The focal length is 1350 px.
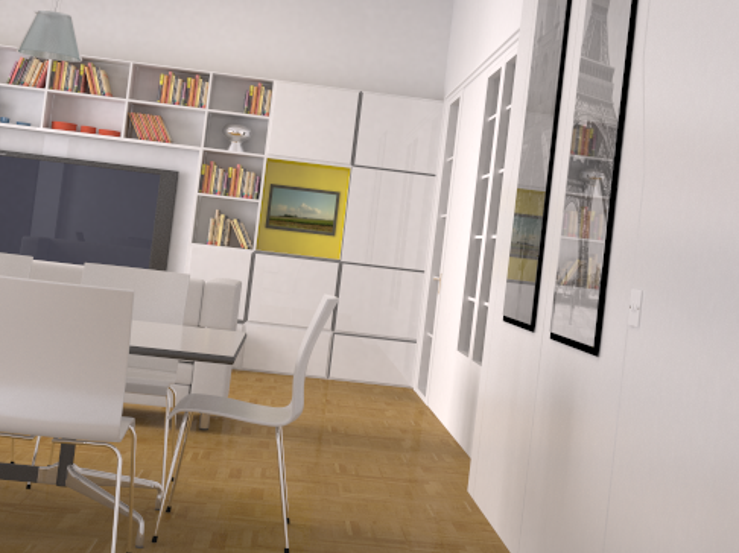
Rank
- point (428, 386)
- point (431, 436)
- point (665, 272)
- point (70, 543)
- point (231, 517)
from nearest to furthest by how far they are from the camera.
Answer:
point (665, 272)
point (70, 543)
point (231, 517)
point (431, 436)
point (428, 386)

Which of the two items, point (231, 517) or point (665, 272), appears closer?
point (665, 272)

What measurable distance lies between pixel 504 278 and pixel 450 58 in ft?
18.4

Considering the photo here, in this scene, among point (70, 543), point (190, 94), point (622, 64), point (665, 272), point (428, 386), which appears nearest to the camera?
point (665, 272)

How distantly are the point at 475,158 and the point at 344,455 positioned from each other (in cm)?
262

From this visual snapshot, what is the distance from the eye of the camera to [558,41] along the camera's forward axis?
5.47 metres

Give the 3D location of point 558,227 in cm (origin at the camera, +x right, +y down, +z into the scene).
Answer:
(73, -19, 514)

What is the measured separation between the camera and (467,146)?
9687mm

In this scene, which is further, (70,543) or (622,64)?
(70,543)

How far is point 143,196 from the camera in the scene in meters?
11.6

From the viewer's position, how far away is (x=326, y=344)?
37.8 feet

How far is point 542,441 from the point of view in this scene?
16.5 ft

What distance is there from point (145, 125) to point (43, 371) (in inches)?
295

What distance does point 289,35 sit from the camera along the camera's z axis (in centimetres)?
1183

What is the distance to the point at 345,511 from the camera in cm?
589

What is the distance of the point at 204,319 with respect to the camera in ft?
25.2

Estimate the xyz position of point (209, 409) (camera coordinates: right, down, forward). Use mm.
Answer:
(-582, 482, 4986)

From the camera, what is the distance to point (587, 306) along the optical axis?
4.41 m

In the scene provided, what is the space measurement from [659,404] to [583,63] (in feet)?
5.86

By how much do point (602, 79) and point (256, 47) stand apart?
24.9ft

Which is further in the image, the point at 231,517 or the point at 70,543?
the point at 231,517

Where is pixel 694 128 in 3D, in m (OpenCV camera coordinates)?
(0.85, -0.39, 3.47)

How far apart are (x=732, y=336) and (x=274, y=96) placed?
8.77 m
